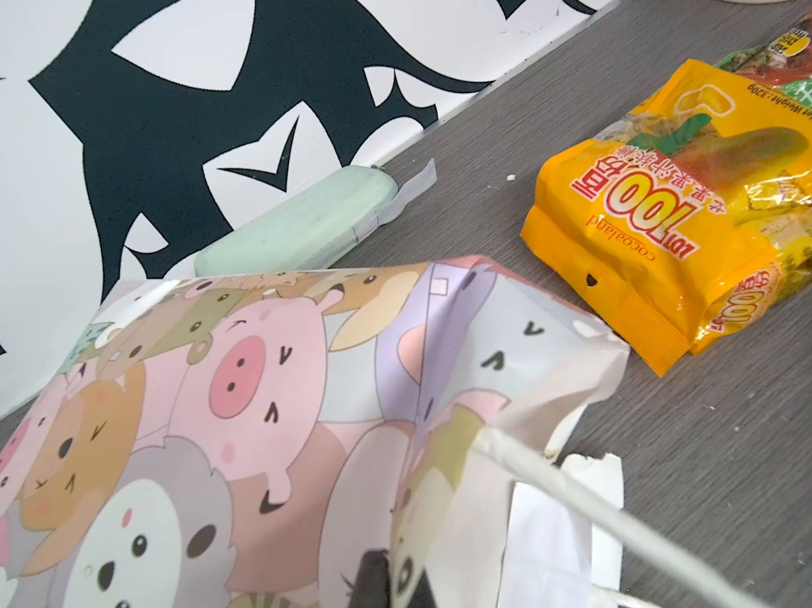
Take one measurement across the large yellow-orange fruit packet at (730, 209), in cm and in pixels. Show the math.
Real size ≈ 15.0 cm
Edge pixels: (651, 97), (791, 294)
Apparent size = √((791 − 651)² + (294 − 97)²) = 242 px
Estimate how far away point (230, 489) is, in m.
0.135
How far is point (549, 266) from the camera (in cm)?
32.2
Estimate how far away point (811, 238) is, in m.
0.233
